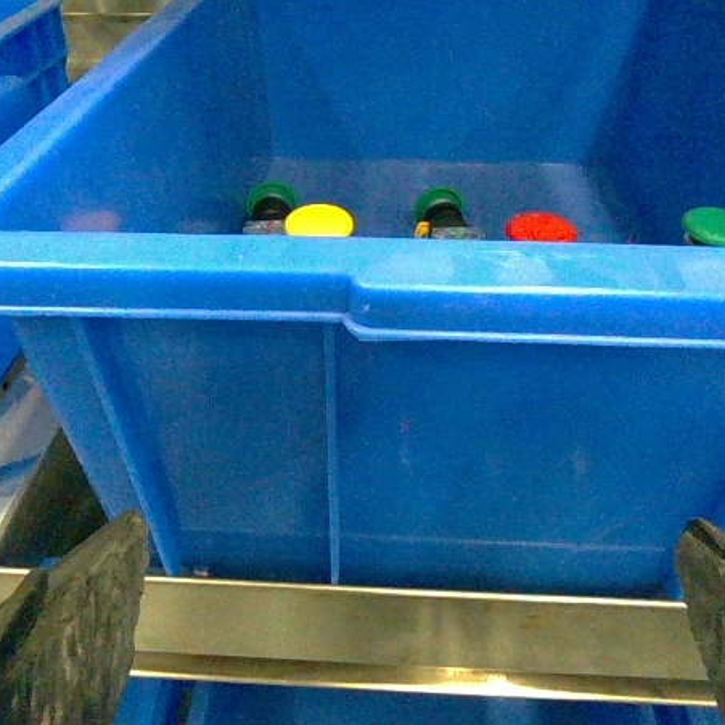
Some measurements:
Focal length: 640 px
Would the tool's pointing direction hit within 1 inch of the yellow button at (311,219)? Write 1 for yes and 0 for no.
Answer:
0
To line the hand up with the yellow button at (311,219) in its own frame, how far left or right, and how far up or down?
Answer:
left 1.2 inches, then down 1.7 inches
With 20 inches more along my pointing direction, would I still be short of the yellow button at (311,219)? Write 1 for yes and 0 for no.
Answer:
0
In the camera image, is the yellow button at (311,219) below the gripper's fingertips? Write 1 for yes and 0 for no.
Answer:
0
